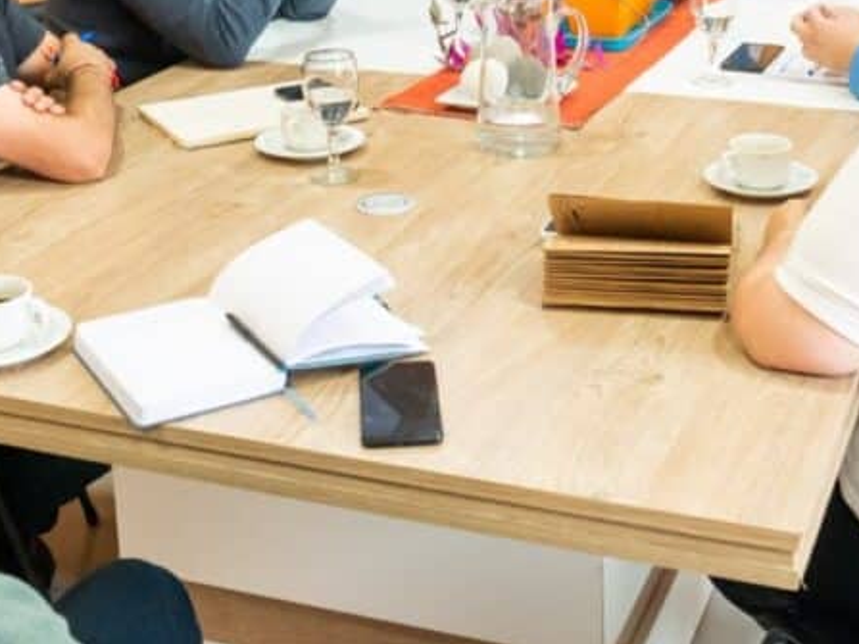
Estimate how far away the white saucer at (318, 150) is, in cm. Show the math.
Endpoints: (253, 148), (367, 142)
Real span ~ 15.5 cm
Span in pixels = sqrt((367 - 253)**2 + (148 - 142)**2) = 114 px
Focal length ~ 1560 px
Distance from the camera = focal length * real span / span in pixels = 1560 * 15.5 / 114 = 212.1 cm
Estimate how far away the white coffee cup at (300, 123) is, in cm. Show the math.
Endpoints: (300, 100), (300, 153)
Real span ~ 7.4 cm
Span in pixels = 153 - 100 = 53 px
Distance from the camera = focal length * real span / span in pixels = 1560 * 7.4 / 53 = 217.8 cm
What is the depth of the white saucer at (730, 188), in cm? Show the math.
Endpoints: (703, 181), (819, 181)
Real span ~ 14.8 cm
Span in pixels = 819 - 703 = 116 px
Distance from the camera = focal length * real span / span in pixels = 1560 * 14.8 / 116 = 199.0 cm
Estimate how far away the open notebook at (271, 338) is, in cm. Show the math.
Endpoints: (83, 365), (393, 278)
Real span ~ 31.6 cm
Span in pixels = sqrt((393 - 83)**2 + (365 - 278)**2) = 322 px
Distance from the camera = focal length * real span / span in pixels = 1560 * 31.6 / 322 = 153.1 cm
